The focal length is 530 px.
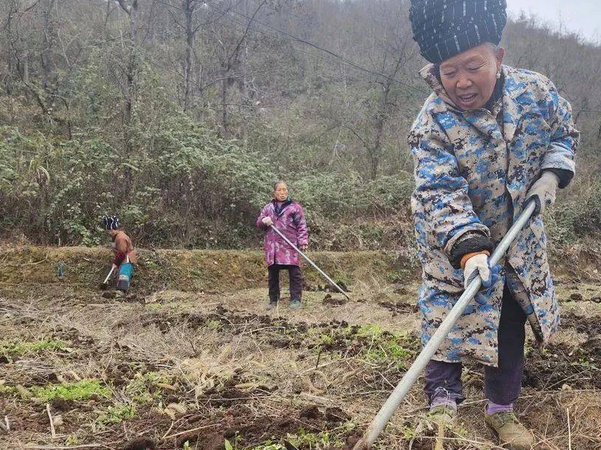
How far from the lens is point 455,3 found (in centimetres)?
240

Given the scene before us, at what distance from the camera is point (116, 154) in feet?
34.5

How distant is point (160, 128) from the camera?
36.8ft

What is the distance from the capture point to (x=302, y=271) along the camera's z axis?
10.4 meters

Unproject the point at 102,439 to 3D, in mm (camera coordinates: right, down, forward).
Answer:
(-819, 892, 2289)

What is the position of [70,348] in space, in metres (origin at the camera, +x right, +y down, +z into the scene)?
(-1.66, 0.90, 4.02)

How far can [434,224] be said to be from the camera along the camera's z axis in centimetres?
239

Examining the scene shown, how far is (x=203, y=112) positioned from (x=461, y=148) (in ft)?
37.2

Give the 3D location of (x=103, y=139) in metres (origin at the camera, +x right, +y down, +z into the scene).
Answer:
(-3.88, -1.69, 10.81)

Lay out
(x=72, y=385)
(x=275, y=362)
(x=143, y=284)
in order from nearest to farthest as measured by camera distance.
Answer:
1. (x=72, y=385)
2. (x=275, y=362)
3. (x=143, y=284)

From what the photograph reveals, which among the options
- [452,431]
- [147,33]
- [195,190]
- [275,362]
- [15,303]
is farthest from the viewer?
[147,33]

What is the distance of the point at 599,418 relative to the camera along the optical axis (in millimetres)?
2531

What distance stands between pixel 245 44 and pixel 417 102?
18.2ft

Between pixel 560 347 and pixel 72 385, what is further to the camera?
pixel 560 347

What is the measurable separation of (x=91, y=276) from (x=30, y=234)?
1.44 m

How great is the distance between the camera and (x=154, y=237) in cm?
1050

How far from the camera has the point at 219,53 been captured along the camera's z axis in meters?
14.9

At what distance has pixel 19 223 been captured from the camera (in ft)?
31.1

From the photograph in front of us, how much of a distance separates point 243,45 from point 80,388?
1412cm

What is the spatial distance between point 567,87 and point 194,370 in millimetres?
22168

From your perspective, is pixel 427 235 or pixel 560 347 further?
pixel 560 347

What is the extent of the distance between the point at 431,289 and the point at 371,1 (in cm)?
2299

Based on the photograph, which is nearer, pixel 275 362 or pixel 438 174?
pixel 438 174
